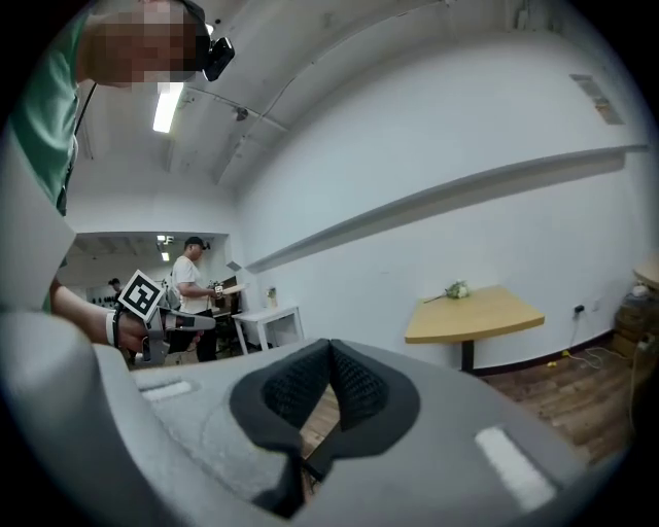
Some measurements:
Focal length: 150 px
lens-to-spot at <389, 152> distance:
1.01 m.
lens-to-spot at <320, 206> distance:
1.44 m.
lens-to-spot at <202, 227> distance:
2.12 m.
